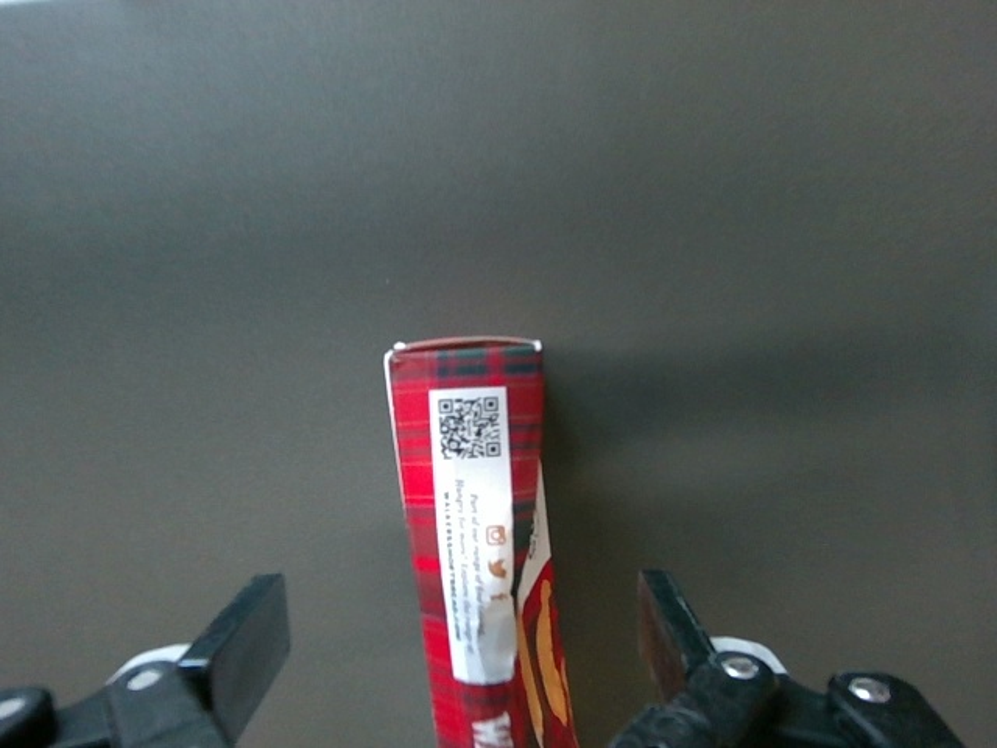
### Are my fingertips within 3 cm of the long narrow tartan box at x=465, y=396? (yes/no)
No.

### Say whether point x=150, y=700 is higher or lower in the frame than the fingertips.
Lower.

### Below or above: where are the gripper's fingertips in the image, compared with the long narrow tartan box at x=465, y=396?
Below.

